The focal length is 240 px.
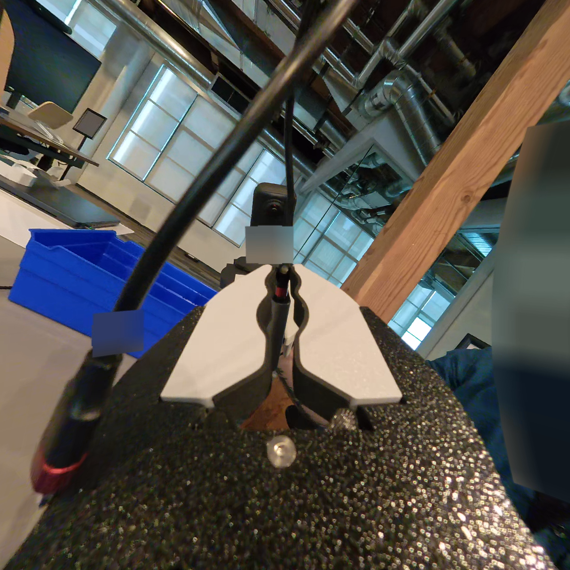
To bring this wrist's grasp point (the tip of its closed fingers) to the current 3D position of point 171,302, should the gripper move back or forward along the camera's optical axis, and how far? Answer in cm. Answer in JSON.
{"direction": "forward", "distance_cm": 38.7}

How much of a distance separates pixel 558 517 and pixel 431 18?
2.410m

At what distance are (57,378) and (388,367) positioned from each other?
352mm

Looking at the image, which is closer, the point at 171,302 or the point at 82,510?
the point at 82,510

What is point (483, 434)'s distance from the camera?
32.1 cm

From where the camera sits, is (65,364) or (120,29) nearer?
(65,364)

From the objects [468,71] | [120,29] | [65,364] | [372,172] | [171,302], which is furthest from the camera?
[120,29]

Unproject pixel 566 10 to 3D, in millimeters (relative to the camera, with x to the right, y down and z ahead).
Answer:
(923, -900, 783)

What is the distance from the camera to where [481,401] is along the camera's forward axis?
0.352 meters

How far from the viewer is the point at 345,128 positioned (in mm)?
3298

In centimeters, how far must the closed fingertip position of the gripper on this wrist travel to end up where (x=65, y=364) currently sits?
31.6

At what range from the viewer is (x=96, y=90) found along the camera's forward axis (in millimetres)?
3930

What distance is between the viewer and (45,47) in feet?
9.754

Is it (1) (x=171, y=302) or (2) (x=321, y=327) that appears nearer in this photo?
(2) (x=321, y=327)

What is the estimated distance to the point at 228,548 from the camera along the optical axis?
0.124ft

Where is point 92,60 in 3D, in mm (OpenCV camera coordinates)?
(-2509, -2930, 3116)

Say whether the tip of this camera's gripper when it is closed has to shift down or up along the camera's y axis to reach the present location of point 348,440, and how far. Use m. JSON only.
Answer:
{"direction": "down", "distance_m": 0.043}

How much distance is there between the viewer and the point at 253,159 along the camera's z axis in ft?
16.293

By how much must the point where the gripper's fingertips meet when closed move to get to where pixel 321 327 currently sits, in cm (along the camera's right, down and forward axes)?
(1.4, 2.5, -5.8)

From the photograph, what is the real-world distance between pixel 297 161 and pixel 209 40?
6.601 ft

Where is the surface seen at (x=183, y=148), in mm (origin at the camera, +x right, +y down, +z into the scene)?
(-2002, -2672, 4695)

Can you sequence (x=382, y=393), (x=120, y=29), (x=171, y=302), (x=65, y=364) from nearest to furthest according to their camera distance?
(x=382, y=393) → (x=65, y=364) → (x=171, y=302) → (x=120, y=29)

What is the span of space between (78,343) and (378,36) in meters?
3.427

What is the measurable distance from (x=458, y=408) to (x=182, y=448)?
0.067m

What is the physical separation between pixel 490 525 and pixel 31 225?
2.121ft

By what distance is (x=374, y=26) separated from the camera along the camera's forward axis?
229.5 cm

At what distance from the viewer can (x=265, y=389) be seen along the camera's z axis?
0.075 metres
